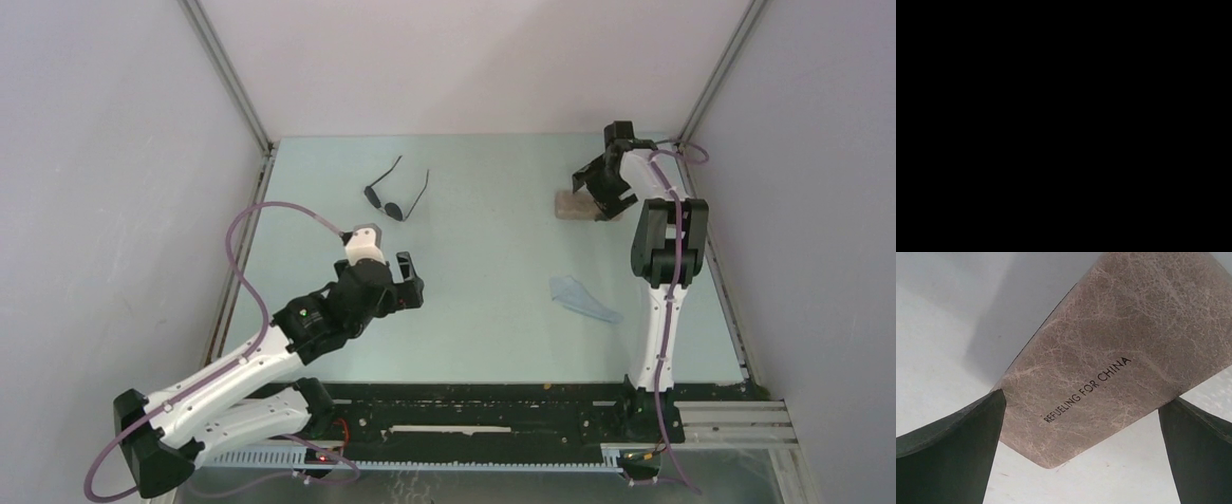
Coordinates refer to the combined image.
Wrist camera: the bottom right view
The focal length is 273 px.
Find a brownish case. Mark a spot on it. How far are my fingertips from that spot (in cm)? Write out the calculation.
Where the fingertips would meet: pixel (1080, 396), depth ≈ 14.9 cm
Brownish case: pixel (1142, 340), depth ≈ 11.0 cm
Forward = object depth - fingertip depth = 11.0 - 14.9 = -3.9 cm
Right of the fingertips ≈ 2.5 cm
Down from the fingertips ≈ -2.7 cm
Straight-line distance = √(forward² + right² + down²) = √((-3.9)² + 2.5² + (-2.7)²) = 5.4 cm
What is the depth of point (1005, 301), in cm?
15.2
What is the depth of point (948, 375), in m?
0.205
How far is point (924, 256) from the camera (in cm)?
14.7
